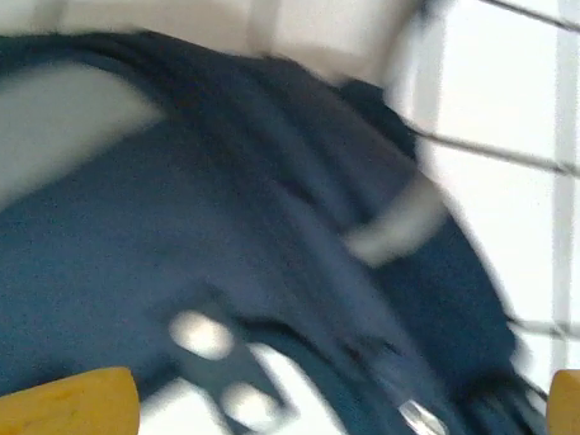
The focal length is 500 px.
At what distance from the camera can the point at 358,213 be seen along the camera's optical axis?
0.202 meters

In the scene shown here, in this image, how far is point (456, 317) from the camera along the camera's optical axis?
20.8 cm

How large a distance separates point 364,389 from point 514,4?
10.19 inches

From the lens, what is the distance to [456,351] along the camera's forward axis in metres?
0.208

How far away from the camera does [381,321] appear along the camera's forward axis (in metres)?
0.202

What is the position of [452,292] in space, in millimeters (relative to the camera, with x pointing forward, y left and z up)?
(208, -69, -32)

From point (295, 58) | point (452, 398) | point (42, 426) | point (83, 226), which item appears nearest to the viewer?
point (42, 426)

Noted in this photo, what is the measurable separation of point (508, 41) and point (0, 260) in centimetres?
29.3

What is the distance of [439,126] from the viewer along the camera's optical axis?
283mm

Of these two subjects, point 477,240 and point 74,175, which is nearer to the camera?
point 74,175

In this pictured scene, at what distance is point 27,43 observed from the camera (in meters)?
0.192

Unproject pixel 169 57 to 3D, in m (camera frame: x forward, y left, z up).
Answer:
(0.201, 0.047, 0.063)

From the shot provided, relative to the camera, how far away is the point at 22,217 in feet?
0.590

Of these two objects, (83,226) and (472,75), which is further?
(472,75)

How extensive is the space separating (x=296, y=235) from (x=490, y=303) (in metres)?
0.089

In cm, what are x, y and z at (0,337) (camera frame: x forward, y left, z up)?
(17.6, 9.6, -4.0)

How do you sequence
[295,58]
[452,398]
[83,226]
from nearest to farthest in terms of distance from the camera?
1. [83,226]
2. [452,398]
3. [295,58]

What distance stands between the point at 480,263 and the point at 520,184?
0.107 meters

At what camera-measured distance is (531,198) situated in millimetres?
292

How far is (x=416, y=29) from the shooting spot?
0.944 feet

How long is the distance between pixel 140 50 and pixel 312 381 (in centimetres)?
14.4

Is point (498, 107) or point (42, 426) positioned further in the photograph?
point (498, 107)

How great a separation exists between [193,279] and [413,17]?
0.204 meters
